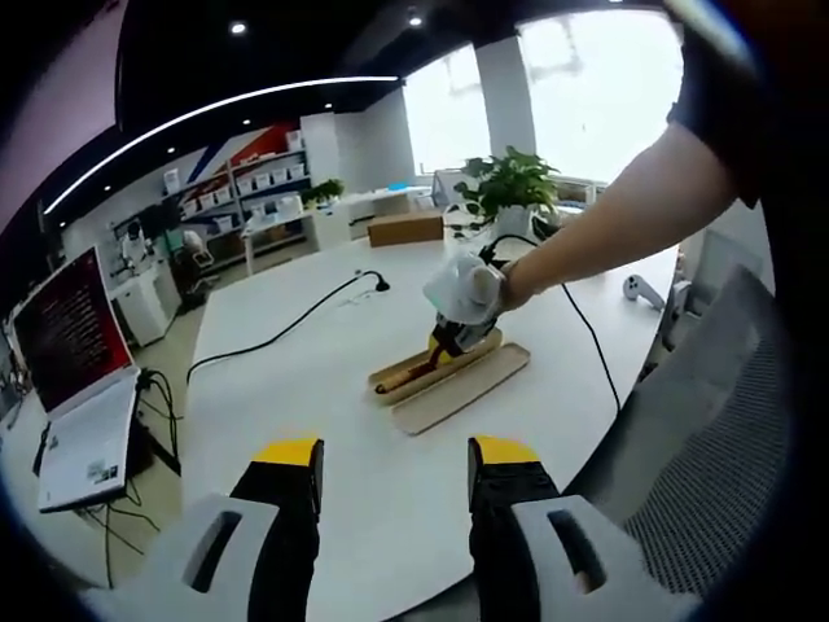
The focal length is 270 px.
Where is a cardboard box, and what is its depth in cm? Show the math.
Position in the image: (419, 226)
Opposite edges: (368, 232), (442, 224)
Apparent size = sqrt((442 - 368)**2 + (232 - 224)**2) = 74 px
Physical size ~ 29.8 cm
Depth = focal length * physical size / apparent size = 270 * 29.8 / 74 = 108.7 cm
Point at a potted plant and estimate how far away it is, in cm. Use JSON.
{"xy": [516, 187], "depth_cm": 88.7}
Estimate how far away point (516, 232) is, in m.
1.007
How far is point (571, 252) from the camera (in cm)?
23.9
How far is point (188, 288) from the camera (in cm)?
347.5
